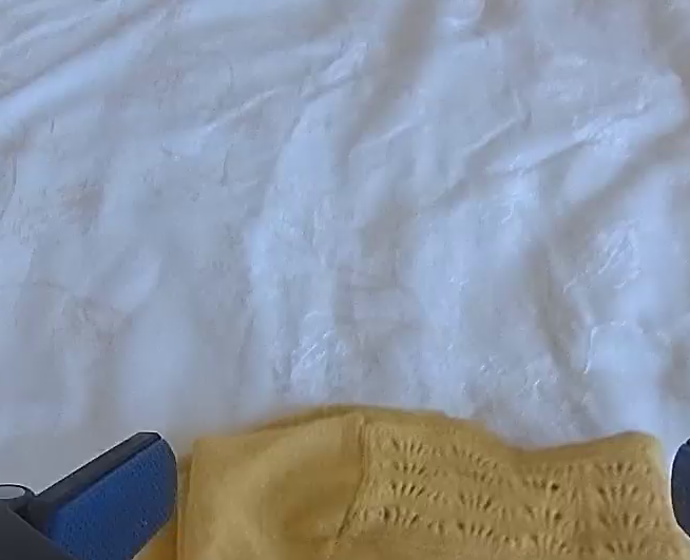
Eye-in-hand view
What's the camera's distance to the point at (468, 494)?
0.306 metres.
What depth would a depth sensor at the camera report for the point at (83, 163)?
0.470 metres.
Depth estimate for the point at (482, 257), please.
0.440 metres.
